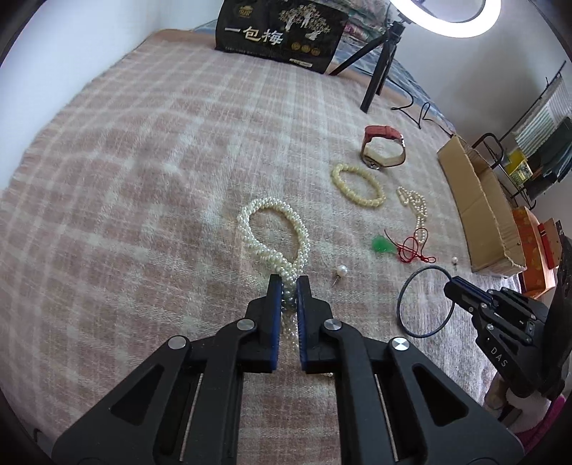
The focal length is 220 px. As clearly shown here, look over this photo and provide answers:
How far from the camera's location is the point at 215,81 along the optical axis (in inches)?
9.62

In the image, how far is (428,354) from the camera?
0.16 metres

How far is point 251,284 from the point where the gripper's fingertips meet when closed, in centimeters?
3.0

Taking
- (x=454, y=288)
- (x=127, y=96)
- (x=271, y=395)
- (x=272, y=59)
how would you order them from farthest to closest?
(x=272, y=59)
(x=127, y=96)
(x=454, y=288)
(x=271, y=395)

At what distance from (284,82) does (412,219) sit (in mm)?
272

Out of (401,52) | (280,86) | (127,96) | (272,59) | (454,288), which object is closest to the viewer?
(454,288)

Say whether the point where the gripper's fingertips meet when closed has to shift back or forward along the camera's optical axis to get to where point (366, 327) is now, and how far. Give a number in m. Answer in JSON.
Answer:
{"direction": "forward", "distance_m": 0.025}

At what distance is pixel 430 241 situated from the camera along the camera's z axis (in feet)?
0.73

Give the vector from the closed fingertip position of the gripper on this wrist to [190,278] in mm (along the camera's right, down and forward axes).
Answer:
(-65, 1, 5)

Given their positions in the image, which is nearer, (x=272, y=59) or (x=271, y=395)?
(x=271, y=395)

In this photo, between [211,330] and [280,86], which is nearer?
[211,330]

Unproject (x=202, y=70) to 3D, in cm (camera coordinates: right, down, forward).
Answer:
(-12.6, -23.2, 25.2)

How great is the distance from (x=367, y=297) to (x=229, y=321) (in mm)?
111

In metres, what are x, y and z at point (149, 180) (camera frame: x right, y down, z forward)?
(-0.114, -0.037, 0.154)

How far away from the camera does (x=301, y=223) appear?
17.7 centimetres

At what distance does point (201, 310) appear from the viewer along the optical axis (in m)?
0.13

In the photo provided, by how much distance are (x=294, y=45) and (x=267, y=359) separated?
448 mm

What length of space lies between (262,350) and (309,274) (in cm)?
9.8

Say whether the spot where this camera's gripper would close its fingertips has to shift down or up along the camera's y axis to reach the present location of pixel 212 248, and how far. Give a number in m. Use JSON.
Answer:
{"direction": "up", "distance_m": 0.018}

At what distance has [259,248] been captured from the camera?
15.4cm

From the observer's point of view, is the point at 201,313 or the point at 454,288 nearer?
the point at 201,313

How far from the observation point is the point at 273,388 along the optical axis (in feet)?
0.39

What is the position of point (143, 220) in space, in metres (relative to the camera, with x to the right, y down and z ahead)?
(-0.108, -0.004, 0.140)

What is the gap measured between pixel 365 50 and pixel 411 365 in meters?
0.47

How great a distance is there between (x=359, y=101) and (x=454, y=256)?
30.6 centimetres

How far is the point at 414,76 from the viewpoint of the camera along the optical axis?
1.17 meters

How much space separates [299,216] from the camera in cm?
18.2
